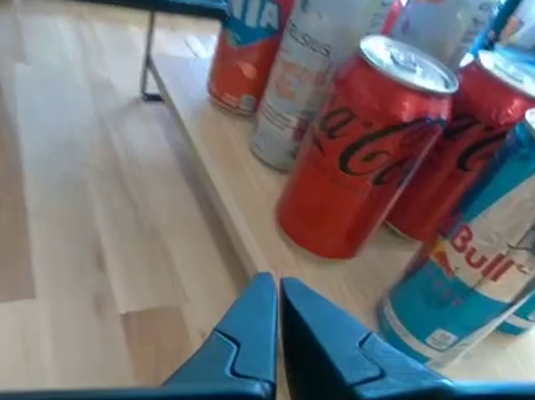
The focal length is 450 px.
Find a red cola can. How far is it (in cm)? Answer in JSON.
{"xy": [382, 117], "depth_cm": 21.7}
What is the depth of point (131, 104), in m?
0.440
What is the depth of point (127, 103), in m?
0.439
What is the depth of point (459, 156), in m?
0.275
